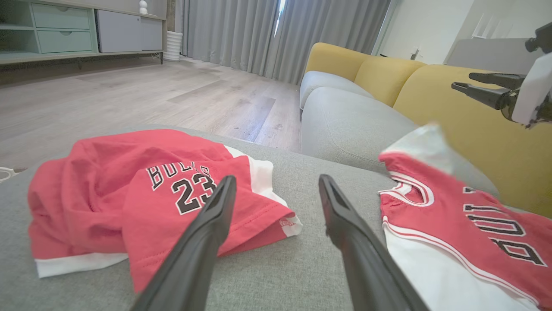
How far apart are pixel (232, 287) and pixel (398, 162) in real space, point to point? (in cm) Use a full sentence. Pixel (398, 162) lies at a distance from pixel (232, 287) of about 36.4 centimetres.
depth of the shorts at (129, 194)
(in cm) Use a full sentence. The camera is separated from the shorts at (129, 194) by 15.9 centimetres.
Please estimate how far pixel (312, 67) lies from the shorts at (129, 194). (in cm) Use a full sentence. As the crow flies, pixel (312, 67) to the shorts at (129, 194) is 275.7 centimetres.
